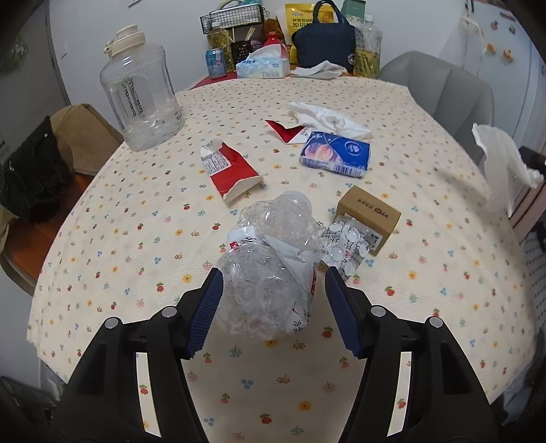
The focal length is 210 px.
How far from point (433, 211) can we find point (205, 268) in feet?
0.747

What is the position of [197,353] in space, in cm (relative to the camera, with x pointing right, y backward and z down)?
(-5.2, -11.5, 9.2)

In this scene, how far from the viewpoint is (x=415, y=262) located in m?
0.143

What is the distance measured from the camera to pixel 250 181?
196mm

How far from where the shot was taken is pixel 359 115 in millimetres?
313

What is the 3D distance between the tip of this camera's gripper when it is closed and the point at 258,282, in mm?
20

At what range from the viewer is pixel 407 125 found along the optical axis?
11.56 inches

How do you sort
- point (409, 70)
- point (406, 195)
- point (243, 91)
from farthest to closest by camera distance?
point (409, 70)
point (243, 91)
point (406, 195)

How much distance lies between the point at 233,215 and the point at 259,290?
0.310ft

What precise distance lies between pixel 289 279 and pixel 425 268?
122mm

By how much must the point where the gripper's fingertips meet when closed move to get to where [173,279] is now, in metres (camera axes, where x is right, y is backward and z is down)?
(-0.080, -0.021, 0.015)

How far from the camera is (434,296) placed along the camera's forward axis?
0.121 m

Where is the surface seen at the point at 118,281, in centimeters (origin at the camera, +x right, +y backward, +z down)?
(-14.4, -15.1, 5.9)

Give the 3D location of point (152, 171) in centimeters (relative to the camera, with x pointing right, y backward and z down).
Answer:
(-16.7, -25.3, -6.5)

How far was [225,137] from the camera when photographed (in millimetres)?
282

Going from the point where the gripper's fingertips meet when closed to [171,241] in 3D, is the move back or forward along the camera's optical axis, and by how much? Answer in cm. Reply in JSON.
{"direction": "forward", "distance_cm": 4.6}

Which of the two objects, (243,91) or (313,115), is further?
(243,91)

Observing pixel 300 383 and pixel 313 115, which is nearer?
pixel 300 383

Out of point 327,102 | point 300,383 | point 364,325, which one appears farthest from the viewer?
point 327,102

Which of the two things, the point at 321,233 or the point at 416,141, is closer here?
the point at 321,233

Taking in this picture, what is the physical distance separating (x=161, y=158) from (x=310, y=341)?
29.7 cm

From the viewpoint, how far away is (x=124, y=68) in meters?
0.190

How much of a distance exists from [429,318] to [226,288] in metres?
0.107

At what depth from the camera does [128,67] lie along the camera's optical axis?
0.637 feet

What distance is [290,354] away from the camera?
113mm

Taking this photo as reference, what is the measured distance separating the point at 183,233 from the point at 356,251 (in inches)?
5.79

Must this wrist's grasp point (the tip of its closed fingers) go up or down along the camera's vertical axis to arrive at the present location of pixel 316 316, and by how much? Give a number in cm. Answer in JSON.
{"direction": "down", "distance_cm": 3.1}
